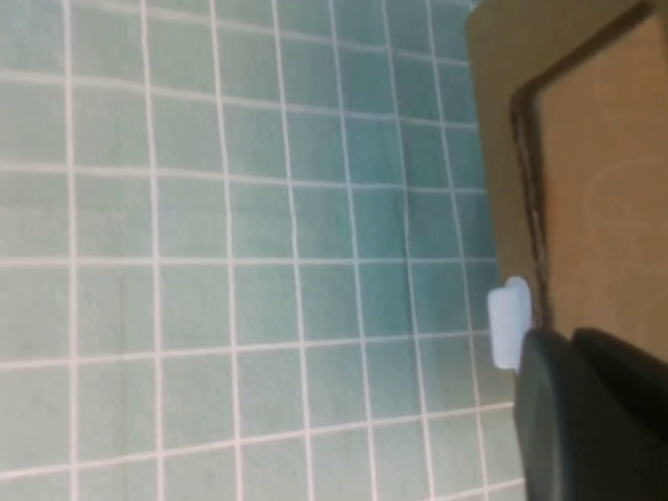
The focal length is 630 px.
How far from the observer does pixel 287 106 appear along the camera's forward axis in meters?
0.38

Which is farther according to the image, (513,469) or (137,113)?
(513,469)

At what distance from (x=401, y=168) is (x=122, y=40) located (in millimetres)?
181

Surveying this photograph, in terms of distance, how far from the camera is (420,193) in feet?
1.35

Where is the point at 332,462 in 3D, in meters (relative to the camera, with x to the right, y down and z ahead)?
(0.003, 0.113, 0.348)

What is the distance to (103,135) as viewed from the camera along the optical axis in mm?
327

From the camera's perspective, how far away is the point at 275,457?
0.33 meters

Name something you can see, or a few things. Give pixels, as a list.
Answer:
- window (604,187)

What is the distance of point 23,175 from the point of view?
12.03 inches

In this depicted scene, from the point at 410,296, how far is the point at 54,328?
203mm

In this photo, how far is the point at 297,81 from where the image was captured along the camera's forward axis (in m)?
0.39

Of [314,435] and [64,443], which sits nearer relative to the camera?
[64,443]

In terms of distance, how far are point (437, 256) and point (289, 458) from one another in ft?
0.52

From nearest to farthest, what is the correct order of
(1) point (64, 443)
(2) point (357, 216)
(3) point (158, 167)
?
(1) point (64, 443) → (3) point (158, 167) → (2) point (357, 216)

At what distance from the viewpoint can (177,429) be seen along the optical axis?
1.031ft

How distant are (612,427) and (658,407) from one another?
1.6 cm

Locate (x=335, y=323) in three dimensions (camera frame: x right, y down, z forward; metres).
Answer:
(0.005, 0.038, 0.365)

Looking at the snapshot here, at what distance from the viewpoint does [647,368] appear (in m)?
0.09
